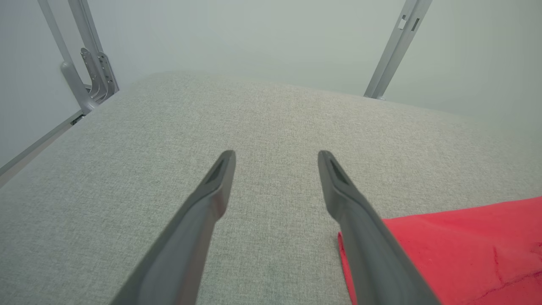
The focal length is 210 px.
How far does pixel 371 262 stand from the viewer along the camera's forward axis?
0.061 metres

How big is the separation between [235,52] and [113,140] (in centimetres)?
50.9

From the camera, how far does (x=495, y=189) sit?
0.834 ft

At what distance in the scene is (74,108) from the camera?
624 mm

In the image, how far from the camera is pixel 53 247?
0.156 metres

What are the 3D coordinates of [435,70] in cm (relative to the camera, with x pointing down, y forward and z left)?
(-25.1, 65.7, -53.6)

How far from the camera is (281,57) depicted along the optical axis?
0.658 metres

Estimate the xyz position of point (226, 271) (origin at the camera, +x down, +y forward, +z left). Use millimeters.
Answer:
(97, 162, 34)

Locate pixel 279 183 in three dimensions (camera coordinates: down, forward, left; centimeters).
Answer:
(3.8, 22.3, -1.0)

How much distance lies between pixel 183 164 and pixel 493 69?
3.139 feet

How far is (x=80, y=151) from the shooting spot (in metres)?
0.227

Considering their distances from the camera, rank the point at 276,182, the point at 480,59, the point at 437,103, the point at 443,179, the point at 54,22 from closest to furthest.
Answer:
the point at 276,182, the point at 443,179, the point at 54,22, the point at 480,59, the point at 437,103

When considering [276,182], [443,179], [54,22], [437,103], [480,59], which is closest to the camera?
[276,182]

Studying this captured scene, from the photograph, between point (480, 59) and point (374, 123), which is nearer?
point (374, 123)

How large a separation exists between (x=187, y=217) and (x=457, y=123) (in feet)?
1.549

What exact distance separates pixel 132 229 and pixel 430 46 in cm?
82.5

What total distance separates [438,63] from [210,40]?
2.356ft

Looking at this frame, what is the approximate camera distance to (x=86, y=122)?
264 millimetres

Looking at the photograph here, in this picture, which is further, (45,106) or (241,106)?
(45,106)

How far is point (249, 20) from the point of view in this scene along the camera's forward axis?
585 millimetres

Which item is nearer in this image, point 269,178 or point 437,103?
point 269,178

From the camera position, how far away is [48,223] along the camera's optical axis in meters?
0.169

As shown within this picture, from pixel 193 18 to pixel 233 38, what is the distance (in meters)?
0.120
